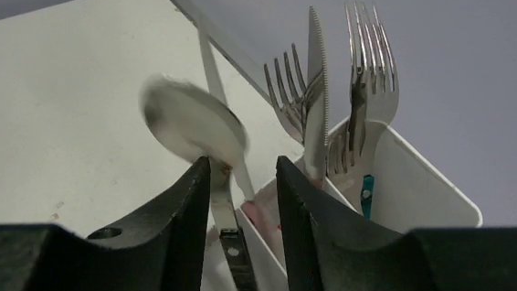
[request] Starting at the holder stand forks @ (373, 71) in the picture, which horizontal direction leads away from the spoon @ (195, 121), right or left?
[reply] right
[request] If this shot were printed on clear film and looked at from the front, would the spoon @ (195, 121) appear on the left or right of the holder stand forks @ (373, 71)?
[reply] left
[request] Suppose the planner flips the frame vertically. Which side, right or left, holds the white compartment holder @ (423, 185)?
[reply] right
[request] Because of the white compartment holder @ (423, 185), which side of the frame is the safe lane, left or right?
[reply] left
